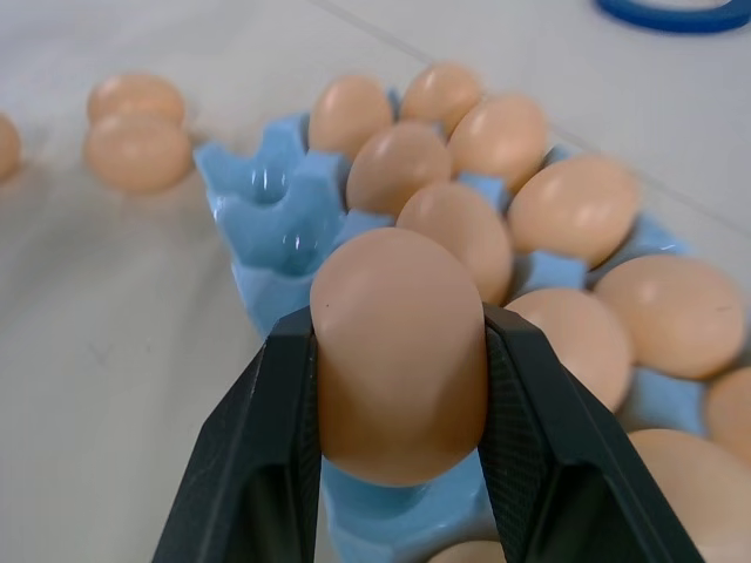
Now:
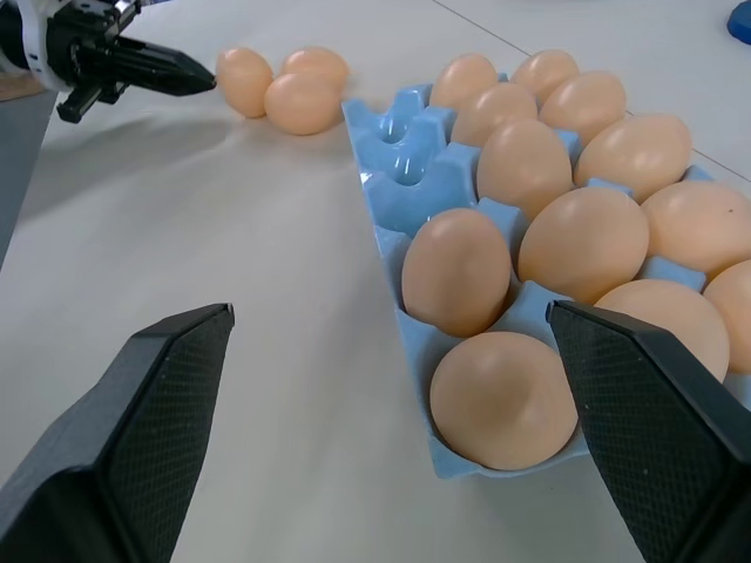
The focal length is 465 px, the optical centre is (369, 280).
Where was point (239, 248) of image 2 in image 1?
[84, 391]
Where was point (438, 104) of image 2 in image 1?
[321, 147]
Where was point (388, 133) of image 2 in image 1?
[263, 187]
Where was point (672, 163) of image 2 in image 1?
[621, 216]
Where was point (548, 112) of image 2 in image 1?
[460, 148]
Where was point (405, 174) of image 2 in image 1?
[295, 251]
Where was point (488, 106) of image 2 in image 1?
[391, 158]
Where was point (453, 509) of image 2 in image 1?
out of view
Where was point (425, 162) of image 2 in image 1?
[319, 232]
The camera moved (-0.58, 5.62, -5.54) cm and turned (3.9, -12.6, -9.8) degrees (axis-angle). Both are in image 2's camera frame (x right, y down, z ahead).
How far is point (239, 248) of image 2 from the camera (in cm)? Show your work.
Match in image 1: (84, 391)
Lens distortion: small
With the camera's turn undone = (84, 391) rotated by (-3.9, 12.6, 9.8) degrees = (191, 374)
Parallax in y = 374 - 248 = 126 px
Pixels from centre = 374 - 280 = 94 px
Depth = (focal length * move down - pixels from centre * move ahead) / parallax = (465 * 5.62 - 94 * (-5.54)) / 126 = (2613.3 - (-520.76)) / 126 = 3134.06 / 126 = 24.9 cm
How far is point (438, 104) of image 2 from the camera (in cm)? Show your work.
Match in image 1: (321, 147)
Lens distortion: small
With the camera's turn undone = (321, 147) rotated by (-3.9, 12.6, 9.8) degrees = (444, 182)
Parallax in y = 182 - 104 = 78 px
Pixels from centre = 182 - 280 = -98 px
Depth = (focal length * move down - pixels from centre * move ahead) / parallax = (465 * 5.62 - (-98) * (-5.54)) / 78 = (2613.3 - 542.92) / 78 = 2070.38 / 78 = 26.5 cm
